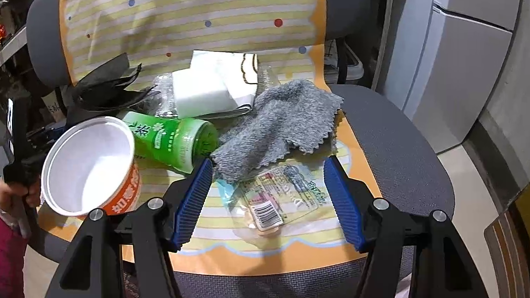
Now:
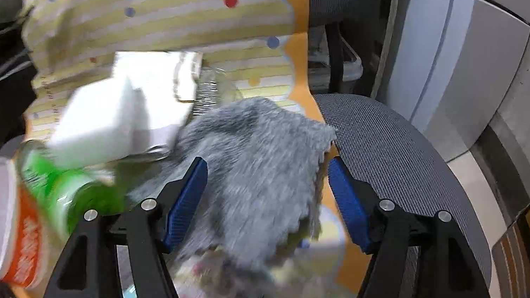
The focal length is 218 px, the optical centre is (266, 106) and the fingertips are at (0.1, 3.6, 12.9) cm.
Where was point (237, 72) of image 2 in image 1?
[279, 68]
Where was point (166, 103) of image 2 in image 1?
[239, 83]
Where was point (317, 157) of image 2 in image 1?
[333, 110]
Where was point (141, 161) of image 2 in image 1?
[227, 117]
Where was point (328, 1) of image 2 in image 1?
[338, 23]
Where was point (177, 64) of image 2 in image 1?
[242, 61]
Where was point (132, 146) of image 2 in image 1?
[229, 105]
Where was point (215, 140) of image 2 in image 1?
[276, 103]
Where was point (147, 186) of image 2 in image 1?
[233, 132]
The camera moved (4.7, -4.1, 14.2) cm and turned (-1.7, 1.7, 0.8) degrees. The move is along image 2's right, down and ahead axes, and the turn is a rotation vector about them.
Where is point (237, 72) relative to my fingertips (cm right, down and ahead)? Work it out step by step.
Same point in image 1: (279, 68)
Lens distortion: small
With the camera's turn undone = (279, 68) rotated by (1.7, -1.7, -0.8) degrees = (272, 61)
Parallax in x = 272 - 237 = 35 px
Pixels from centre = 272 - 266 = 6 px
Depth = (focal length * move right - pixels from centre * move ahead) / parallax = (218 * 4.7 - 6 * 14.2) / 35 = (1024.6 - 85.2) / 35 = 939.4 / 35 = 26.8 cm
Right of the camera: about -3.7 cm
Down from the camera: about -4.2 cm
From the fingertips = (right, down, depth) - fingertips = (-3.7, -4.2, 26.8) - (0.1, 3.6, 12.9) = (-3.8, -7.8, 13.9) cm
Between the fingers? no
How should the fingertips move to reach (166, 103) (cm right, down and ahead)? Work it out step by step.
Same point in image 1: (239, 83)
Lens distortion: too large to triangulate
Depth by eye: about 20.4 cm
Right of the camera: about -10.2 cm
Down from the camera: about -0.3 cm
From the fingertips = (right, down, depth) - fingertips = (-10.2, -0.3, 20.4) - (0.1, 3.6, 12.9) = (-10.3, -3.9, 7.5) cm
Between the fingers? no
